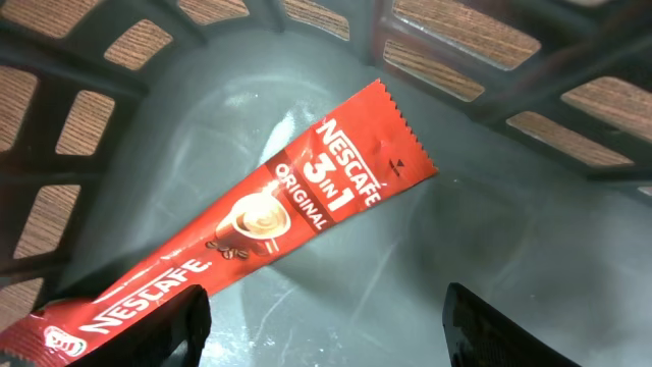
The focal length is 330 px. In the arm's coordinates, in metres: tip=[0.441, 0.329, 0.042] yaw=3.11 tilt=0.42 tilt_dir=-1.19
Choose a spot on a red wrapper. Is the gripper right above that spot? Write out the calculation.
Red wrapper: at (357, 159)
Spot straight below the gripper: (340, 262)
Error right in the image ≈ 0.007 m
Error up in the image ≈ 0.041 m
Image right, in the arm's axes = (cos(yaw), sin(yaw)) = (cos(3.11), sin(3.11)) = (-1.000, 0.032)
Image up, in the arm's axes = (-sin(yaw), cos(yaw)) = (-0.032, -1.000)
Move = error right × image right + error up × image up = 0.007 × (-1.000, 0.032) + 0.041 × (-0.032, -1.000) = (-0.008, -0.041) m
Target = tip + move = (0.441, 0.329) + (-0.008, -0.041) = (0.433, 0.288) m
Length of the move = √((-0.008)² + (-0.041)²) = 0.042 m
Lined up (within 0.02 m)? 0.042 ≥ 0.02, so no
